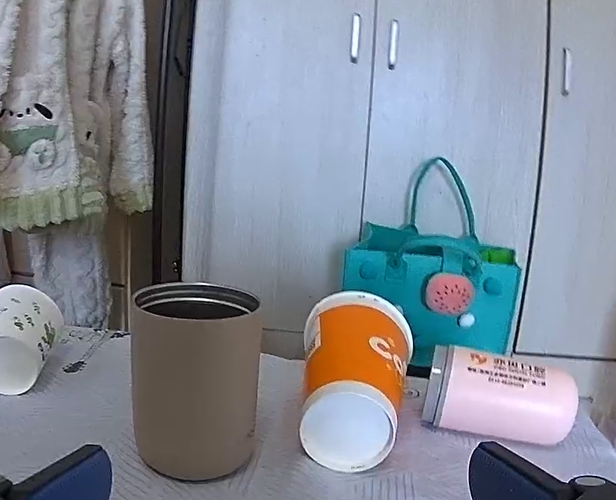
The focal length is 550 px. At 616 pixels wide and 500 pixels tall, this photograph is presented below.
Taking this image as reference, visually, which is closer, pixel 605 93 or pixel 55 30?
pixel 55 30

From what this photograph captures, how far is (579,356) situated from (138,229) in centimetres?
102.4

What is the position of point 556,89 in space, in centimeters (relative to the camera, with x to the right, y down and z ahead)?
(48.7, -32.9, 99.0)

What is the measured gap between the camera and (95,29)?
87.8 centimetres

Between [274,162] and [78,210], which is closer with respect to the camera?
[78,210]

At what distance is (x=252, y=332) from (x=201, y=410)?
0.049 m

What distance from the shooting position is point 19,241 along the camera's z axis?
4.119ft

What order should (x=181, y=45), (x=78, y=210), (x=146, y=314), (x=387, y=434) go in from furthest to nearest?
(x=181, y=45), (x=78, y=210), (x=387, y=434), (x=146, y=314)

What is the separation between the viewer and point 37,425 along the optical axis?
12.91 inches

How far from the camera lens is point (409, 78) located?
1007 millimetres

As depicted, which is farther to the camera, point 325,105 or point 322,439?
point 325,105

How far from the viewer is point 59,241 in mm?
1057

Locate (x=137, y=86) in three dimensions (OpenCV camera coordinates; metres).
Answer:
(-0.316, -0.314, 0.984)

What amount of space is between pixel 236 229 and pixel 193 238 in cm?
8.7

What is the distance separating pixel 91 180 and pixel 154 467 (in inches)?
25.52

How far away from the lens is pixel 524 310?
3.503 feet

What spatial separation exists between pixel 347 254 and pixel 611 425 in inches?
28.95

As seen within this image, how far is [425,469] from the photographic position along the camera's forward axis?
1.076ft

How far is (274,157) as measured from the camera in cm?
104.6

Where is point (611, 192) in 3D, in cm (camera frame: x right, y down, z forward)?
(62.0, -13.4, 101.7)

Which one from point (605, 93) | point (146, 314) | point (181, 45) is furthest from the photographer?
point (181, 45)

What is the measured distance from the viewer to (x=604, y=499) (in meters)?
0.077

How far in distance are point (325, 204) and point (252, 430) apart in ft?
2.538
